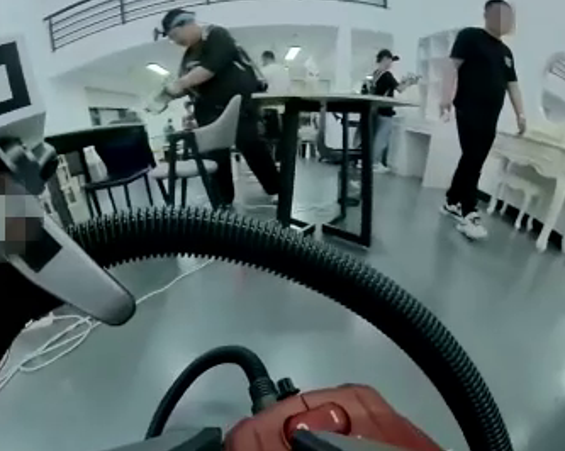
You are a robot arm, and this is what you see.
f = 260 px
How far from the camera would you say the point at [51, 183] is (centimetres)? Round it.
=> 74cm.
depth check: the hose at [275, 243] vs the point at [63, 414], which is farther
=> The point at [63, 414].
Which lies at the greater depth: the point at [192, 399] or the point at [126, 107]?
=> The point at [126, 107].
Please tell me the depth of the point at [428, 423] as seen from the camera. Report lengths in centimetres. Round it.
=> 50cm.
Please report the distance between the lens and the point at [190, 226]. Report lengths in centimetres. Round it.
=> 16cm.
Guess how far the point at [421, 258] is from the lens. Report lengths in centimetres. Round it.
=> 133cm.
